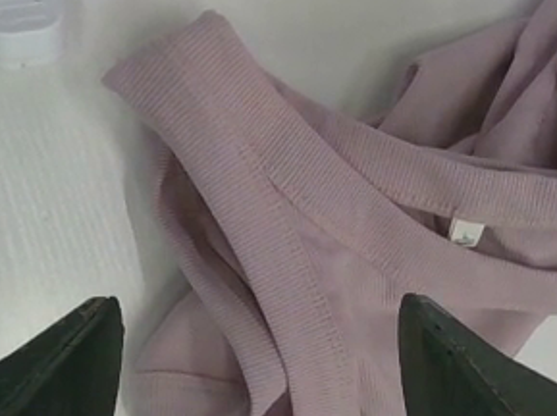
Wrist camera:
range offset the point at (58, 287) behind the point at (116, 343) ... 13.3 cm
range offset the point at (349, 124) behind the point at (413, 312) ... 13.6 cm
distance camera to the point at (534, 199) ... 27.3 cm
